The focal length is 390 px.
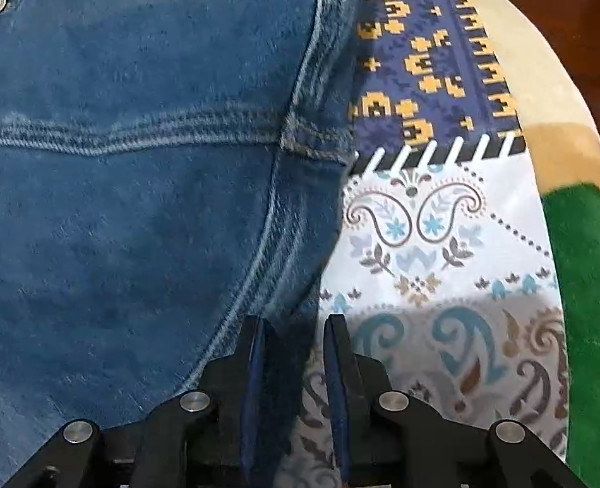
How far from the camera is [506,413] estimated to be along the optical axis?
97 mm

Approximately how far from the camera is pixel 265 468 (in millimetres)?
112

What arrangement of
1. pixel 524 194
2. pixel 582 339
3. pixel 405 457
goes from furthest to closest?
pixel 524 194 → pixel 582 339 → pixel 405 457

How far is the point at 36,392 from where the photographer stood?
11.0 centimetres

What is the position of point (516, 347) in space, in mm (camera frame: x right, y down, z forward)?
(67, 33, 104)

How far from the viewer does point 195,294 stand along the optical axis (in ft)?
0.39

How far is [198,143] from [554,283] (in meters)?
0.13

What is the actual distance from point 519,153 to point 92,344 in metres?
0.17

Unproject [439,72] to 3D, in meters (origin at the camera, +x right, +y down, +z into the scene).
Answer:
(0.061, -0.073, 0.148)

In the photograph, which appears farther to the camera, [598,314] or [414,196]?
[414,196]

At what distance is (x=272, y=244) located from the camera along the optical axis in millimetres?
123

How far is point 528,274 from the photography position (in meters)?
0.11

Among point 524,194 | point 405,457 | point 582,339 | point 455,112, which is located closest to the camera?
point 405,457

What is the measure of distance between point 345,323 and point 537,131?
0.10 meters

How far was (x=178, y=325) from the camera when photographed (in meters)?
0.12

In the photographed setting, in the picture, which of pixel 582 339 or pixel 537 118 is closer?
pixel 582 339

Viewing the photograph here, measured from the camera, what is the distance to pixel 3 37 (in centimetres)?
16.6

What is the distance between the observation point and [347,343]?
104mm

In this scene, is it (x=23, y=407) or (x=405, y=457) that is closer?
(x=405, y=457)

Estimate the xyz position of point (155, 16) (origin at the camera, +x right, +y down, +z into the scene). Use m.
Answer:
(-0.071, -0.111, 0.158)

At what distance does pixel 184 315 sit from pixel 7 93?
148 millimetres

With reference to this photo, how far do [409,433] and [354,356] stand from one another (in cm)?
3.1

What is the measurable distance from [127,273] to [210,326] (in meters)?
0.03
